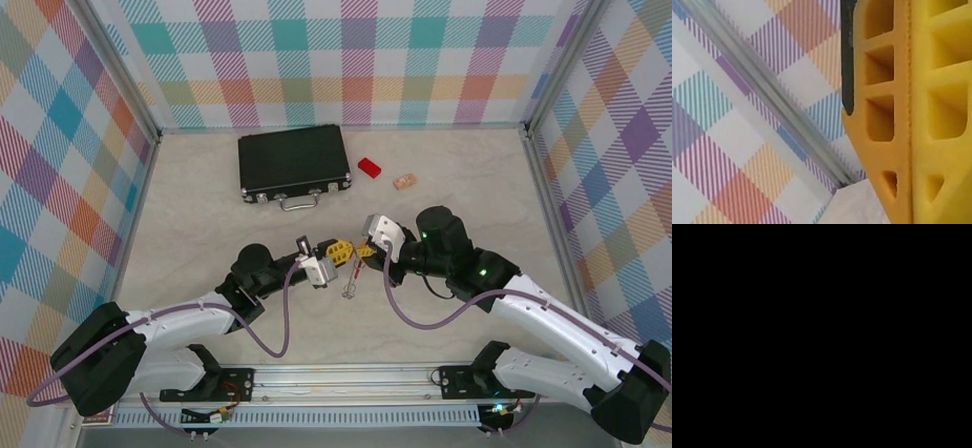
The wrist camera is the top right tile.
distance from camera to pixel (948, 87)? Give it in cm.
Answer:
7.9 cm
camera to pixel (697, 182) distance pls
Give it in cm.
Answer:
72.4 cm
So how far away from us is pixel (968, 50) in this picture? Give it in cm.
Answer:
8.0 cm
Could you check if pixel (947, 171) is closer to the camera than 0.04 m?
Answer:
no
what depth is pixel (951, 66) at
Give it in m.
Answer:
0.078 m
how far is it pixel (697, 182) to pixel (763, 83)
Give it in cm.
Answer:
24.8 cm
